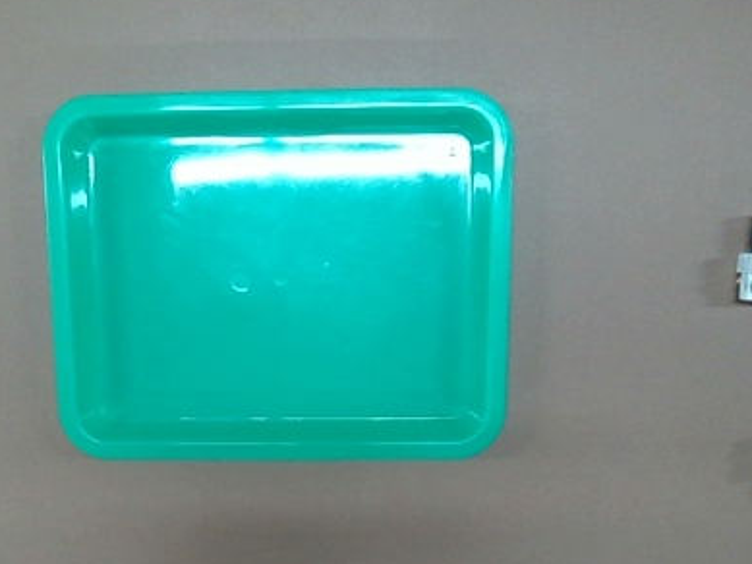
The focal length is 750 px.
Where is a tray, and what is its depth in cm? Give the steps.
Position in the image: (279, 265)
Edges: (51, 274), (509, 274)
Span in pixels = 509 - 51 = 458 px
Real span ≈ 33.1 cm
Depth = focal length · real span / span in pixels = 750 · 33.1 / 458 = 54.2 cm
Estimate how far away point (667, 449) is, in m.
0.585
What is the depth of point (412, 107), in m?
0.525
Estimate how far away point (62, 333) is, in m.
0.546
